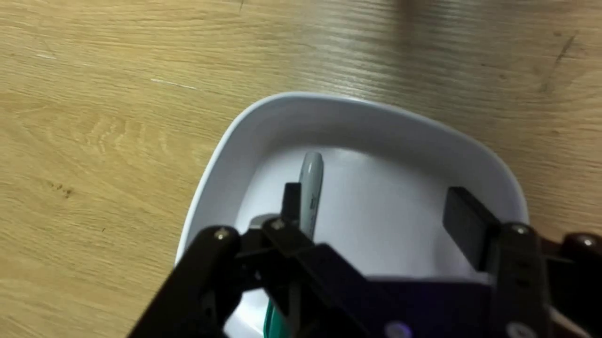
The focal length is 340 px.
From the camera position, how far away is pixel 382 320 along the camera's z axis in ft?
0.236

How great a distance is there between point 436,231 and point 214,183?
0.490ft

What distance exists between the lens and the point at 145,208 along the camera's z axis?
0.280m

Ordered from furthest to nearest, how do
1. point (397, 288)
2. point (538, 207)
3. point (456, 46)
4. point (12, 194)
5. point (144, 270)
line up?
point (12, 194)
point (144, 270)
point (456, 46)
point (538, 207)
point (397, 288)

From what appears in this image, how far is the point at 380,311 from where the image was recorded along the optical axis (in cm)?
7.5

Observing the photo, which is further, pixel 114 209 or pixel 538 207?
pixel 114 209

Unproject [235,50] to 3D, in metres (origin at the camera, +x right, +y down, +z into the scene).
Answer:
(-0.055, -0.097, 0.280)

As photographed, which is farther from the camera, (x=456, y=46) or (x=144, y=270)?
(x=144, y=270)

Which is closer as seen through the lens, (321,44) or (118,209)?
(321,44)

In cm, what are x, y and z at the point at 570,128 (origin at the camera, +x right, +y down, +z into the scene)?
(17.5, -2.7, 22.6)

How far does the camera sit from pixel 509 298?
81 mm

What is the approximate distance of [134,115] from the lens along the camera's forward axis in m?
0.291

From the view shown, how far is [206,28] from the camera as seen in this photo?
0.942 ft

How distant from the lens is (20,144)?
12.29 inches

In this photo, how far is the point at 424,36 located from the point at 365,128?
8.5 cm

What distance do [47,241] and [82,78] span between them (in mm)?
145

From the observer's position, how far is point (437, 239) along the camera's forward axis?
0.232m

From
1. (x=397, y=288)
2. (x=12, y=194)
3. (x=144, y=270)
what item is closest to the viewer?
(x=397, y=288)

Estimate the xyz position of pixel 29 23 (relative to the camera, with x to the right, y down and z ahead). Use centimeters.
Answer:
(-25.7, -13.8, 32.5)

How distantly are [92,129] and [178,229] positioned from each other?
11.9 centimetres

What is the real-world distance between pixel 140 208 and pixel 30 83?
16.6 centimetres

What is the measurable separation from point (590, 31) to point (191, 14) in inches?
11.59

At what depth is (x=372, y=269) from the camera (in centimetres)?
23.9
